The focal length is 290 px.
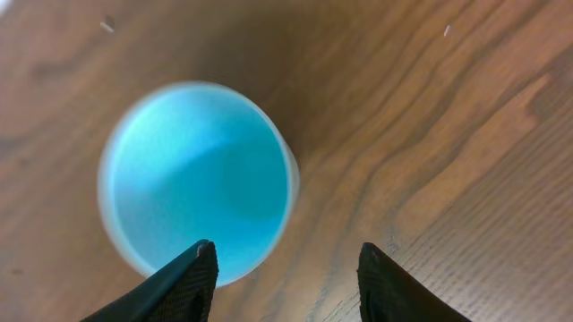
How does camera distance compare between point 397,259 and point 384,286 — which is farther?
point 397,259

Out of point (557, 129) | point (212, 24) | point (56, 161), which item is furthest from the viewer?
point (56, 161)

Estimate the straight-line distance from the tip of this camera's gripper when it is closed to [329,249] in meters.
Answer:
0.09

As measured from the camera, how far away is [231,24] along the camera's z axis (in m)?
0.20

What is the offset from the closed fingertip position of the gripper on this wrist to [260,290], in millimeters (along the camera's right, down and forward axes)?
(-15, 49, 91)

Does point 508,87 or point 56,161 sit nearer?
point 508,87

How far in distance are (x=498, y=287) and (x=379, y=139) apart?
0.343ft

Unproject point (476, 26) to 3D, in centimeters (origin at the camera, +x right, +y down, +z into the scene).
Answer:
(11.1, -7.7, 16.5)

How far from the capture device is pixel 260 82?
190mm

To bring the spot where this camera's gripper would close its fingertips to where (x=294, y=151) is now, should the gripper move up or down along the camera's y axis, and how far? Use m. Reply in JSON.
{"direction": "up", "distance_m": 0.040}

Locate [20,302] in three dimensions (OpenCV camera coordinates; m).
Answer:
(-0.205, 0.111, 0.224)

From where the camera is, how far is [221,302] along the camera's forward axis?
191 mm

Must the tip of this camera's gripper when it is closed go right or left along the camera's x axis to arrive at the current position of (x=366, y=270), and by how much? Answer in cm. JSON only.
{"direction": "right", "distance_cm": 2.6}

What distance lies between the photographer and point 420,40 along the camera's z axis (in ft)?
0.56

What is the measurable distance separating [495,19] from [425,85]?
5.2 centimetres

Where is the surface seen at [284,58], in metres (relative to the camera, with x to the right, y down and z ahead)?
(0.000, -0.066, 0.188)

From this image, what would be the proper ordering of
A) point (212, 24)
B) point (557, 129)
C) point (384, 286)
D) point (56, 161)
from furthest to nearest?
point (56, 161), point (212, 24), point (557, 129), point (384, 286)

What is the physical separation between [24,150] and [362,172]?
25.9 cm

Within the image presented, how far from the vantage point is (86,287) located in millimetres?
213

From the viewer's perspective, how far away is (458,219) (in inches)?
6.46

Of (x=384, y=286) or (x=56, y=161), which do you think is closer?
(x=384, y=286)

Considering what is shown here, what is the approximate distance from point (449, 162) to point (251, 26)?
0.15m

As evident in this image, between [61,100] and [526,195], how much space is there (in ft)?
1.05

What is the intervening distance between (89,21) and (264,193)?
19.0cm

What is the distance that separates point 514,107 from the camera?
160mm

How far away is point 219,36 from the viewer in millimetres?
197

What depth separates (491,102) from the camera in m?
0.16
